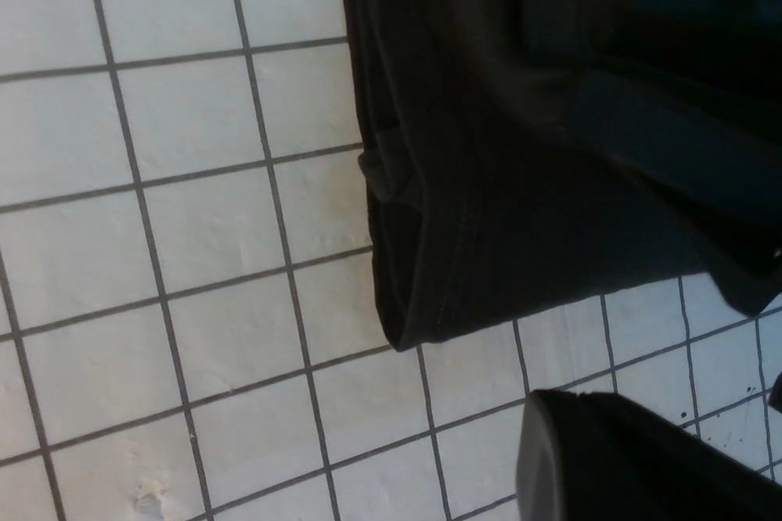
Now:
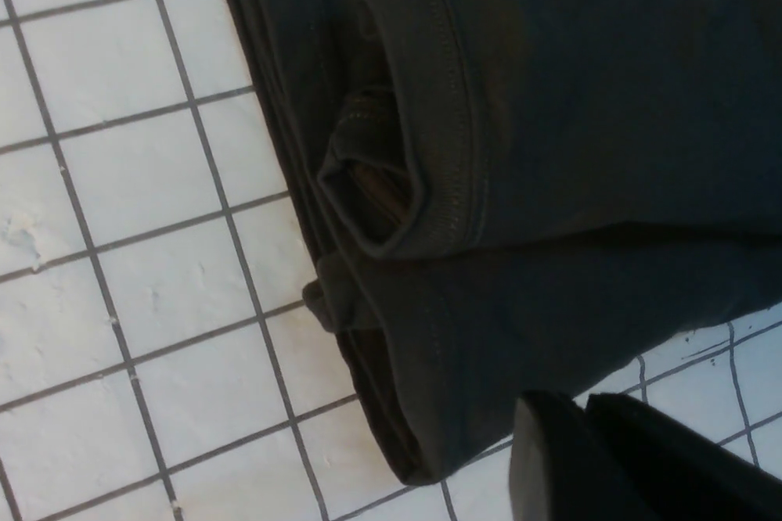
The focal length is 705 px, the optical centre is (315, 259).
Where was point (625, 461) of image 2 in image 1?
on the gripper
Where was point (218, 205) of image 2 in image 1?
[321, 463]
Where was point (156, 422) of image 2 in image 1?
out of view
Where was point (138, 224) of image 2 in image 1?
[251, 484]
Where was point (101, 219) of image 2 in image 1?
[220, 481]
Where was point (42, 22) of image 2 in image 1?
[188, 300]
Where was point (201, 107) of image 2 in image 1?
[316, 374]
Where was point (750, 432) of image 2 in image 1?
out of view
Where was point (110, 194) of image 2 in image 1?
[230, 457]
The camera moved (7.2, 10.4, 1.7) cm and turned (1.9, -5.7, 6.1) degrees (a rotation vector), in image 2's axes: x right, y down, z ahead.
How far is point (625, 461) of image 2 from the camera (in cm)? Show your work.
Match in image 1: it moves with the camera, so can't triangulate
Estimated depth ≈ 10.0 cm
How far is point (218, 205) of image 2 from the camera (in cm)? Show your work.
Match in image 1: (321, 463)
Lens distortion: small
Corrected for the turn = (321, 463) rotated by (-1.9, 5.7, -6.1) degrees = (415, 485)
Shift in y = 485 − 205 = 280 px
Pixels from centre = 485 − 259 = 226 px
Depth = (focal length × move down − pixels from centre × move ahead) ÷ shift = (705 × 10.4 − 226 × 1.7) ÷ 280 = (7332 − 384.2) ÷ 280 = 6947.8 ÷ 280 = 24.8 cm
